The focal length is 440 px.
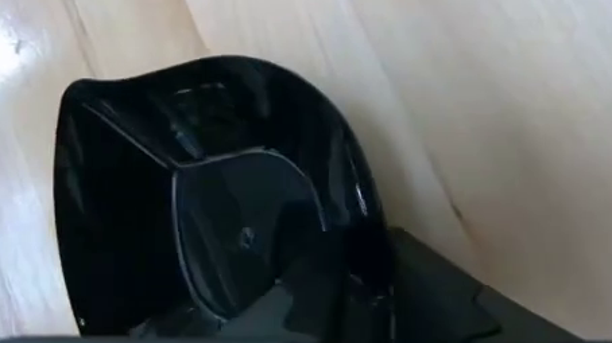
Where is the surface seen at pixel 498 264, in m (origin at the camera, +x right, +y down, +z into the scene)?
(0.044, 0.021, 0.098)

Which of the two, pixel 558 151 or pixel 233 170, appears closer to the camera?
pixel 558 151

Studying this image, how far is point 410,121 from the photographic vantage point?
0.105 m

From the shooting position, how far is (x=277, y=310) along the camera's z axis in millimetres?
65

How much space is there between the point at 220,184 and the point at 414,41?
0.207 ft

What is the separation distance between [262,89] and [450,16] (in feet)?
0.159

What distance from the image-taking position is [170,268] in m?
0.124

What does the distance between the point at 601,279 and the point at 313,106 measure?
7.4cm

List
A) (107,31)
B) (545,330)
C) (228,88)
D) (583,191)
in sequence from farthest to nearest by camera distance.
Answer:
1. (107,31)
2. (228,88)
3. (583,191)
4. (545,330)

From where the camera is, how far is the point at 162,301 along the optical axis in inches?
4.81

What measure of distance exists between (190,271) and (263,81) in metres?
0.057

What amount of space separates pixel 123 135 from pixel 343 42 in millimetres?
64

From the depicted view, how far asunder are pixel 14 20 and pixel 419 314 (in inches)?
6.92

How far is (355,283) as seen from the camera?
0.311 feet

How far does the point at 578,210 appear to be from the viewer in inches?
3.56

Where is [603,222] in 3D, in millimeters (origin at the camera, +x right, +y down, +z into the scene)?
(63, 11, 89)

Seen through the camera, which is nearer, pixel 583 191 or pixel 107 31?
pixel 583 191

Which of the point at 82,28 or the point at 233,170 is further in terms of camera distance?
the point at 82,28

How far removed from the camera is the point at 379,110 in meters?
0.109

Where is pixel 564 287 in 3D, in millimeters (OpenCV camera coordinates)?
(57, 26, 92)

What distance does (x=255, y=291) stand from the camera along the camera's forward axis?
0.384ft

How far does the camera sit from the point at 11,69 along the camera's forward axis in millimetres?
168

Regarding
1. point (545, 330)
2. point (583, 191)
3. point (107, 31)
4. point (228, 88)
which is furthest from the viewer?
point (107, 31)
